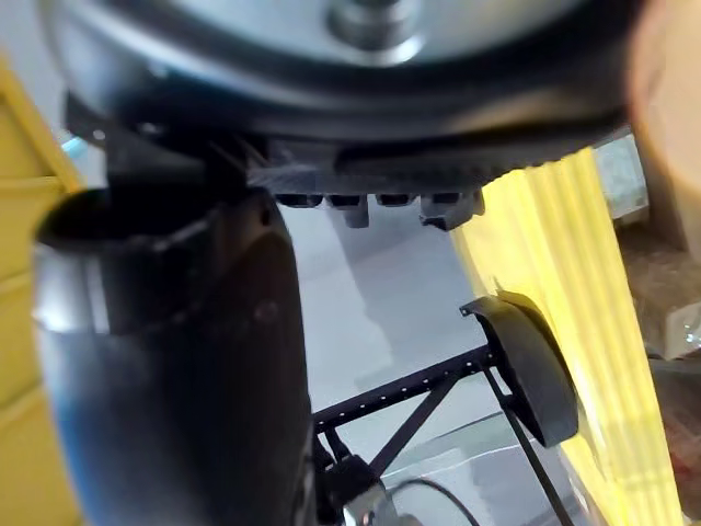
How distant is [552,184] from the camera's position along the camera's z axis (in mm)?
191

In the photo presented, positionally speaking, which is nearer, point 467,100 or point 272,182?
point 467,100

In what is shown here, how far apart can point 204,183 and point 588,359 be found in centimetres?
27.0

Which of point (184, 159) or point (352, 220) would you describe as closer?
point (184, 159)

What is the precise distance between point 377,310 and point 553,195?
2.230 feet

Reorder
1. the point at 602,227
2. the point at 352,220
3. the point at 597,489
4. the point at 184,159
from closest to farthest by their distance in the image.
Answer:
the point at 184,159 → the point at 352,220 → the point at 602,227 → the point at 597,489

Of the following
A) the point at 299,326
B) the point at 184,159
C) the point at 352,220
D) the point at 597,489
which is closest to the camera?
the point at 184,159

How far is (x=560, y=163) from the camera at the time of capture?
0.601 ft

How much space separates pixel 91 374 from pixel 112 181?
0.091 feet

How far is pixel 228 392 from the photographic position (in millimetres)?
47

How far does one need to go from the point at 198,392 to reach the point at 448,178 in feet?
0.201

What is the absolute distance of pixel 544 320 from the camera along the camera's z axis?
10.27 inches

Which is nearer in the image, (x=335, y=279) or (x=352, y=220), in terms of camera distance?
(x=352, y=220)

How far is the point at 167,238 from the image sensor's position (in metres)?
0.040

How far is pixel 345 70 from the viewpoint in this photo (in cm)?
4.5

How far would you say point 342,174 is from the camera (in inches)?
2.68

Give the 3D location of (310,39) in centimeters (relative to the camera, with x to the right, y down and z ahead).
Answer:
(-0.6, -3.0, 4.2)

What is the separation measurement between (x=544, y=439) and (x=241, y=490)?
0.299 m

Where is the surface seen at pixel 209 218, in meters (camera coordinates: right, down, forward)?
(-0.020, -0.007, 0.044)

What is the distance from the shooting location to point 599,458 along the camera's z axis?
0.272 m

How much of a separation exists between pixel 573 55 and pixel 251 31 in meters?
0.042

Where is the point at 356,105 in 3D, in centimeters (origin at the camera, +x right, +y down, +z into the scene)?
(-0.1, -2.4, 4.8)

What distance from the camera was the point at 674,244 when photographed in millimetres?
434
